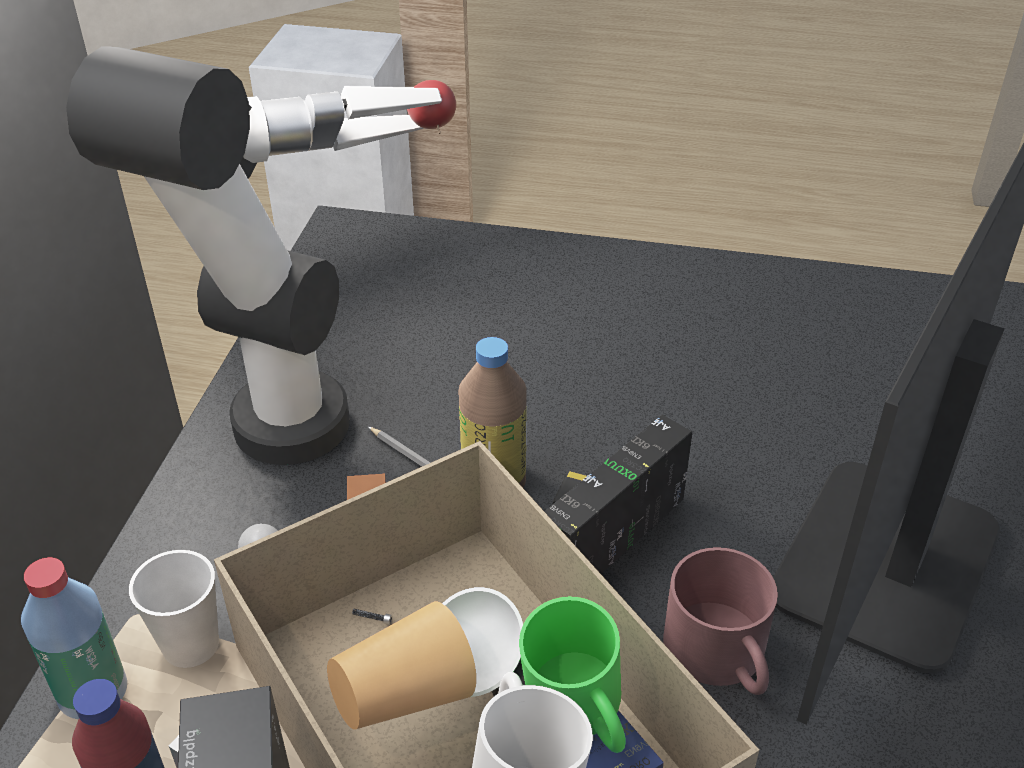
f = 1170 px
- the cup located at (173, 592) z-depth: 104.0 centimetres
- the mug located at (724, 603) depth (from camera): 108.0 centimetres
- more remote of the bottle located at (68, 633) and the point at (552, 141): the point at (552, 141)
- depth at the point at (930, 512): 102.5 centimetres
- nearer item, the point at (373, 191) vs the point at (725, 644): the point at (725, 644)
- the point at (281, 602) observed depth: 104.2 centimetres
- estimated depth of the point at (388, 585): 109.7 centimetres
